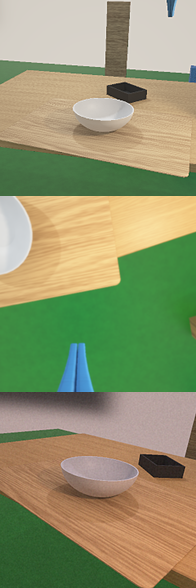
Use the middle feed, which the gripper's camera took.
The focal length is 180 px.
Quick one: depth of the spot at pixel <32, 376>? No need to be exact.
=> About 6 ft.
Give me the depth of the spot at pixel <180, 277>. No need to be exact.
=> Maybe 5 ft.
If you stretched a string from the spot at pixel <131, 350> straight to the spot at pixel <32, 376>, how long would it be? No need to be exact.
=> It's about 3 ft.
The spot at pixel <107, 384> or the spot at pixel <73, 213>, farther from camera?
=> The farther one is the spot at pixel <107, 384>.
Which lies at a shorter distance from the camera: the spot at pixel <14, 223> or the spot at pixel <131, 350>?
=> That would be the spot at pixel <14, 223>.
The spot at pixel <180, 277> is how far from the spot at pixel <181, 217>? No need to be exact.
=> They're about 4 ft apart.
